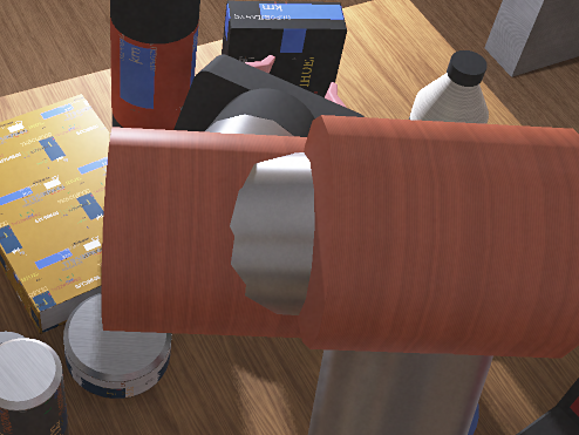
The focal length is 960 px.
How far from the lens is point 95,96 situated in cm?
95.4

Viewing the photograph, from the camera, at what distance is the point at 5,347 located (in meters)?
0.61

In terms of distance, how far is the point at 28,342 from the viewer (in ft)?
2.02

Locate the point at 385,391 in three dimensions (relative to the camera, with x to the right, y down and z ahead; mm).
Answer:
(29, 54, 296)

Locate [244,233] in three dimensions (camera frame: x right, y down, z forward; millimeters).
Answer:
(-14, 5, 294)

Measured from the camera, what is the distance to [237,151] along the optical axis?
309 mm

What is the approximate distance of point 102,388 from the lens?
0.73m

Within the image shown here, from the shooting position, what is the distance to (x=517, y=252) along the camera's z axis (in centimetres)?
26.1

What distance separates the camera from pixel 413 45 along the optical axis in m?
1.07

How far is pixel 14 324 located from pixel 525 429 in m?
0.42

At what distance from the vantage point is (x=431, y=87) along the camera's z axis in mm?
820

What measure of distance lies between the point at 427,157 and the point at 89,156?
0.63m

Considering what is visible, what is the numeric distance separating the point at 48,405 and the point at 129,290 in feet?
1.10
